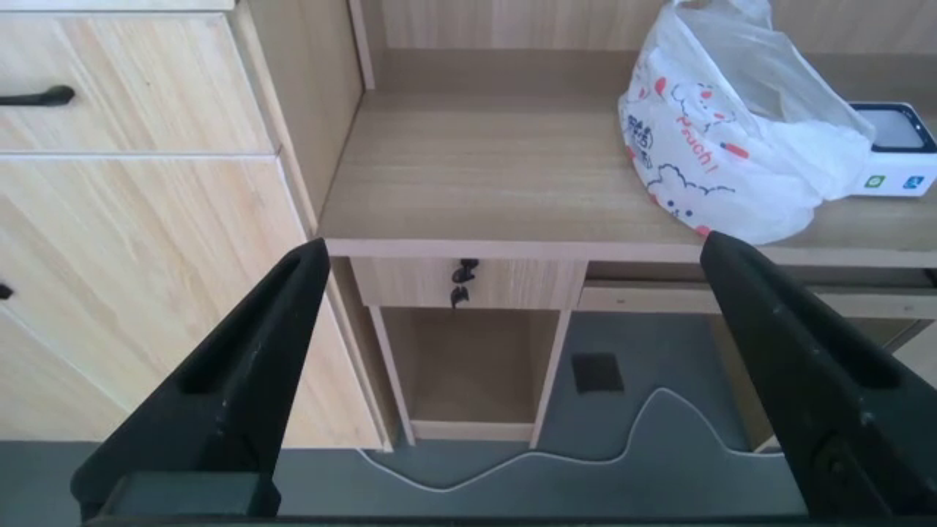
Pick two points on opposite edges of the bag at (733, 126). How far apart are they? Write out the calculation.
Physical size ≈ 27.9 cm
Endpoints: (651, 28), (812, 220)
Apparent size = √((812 − 651)² + (220 − 28)²) = 251 px
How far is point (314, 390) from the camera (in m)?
0.723
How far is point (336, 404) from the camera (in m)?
0.755
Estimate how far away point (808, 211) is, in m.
0.468
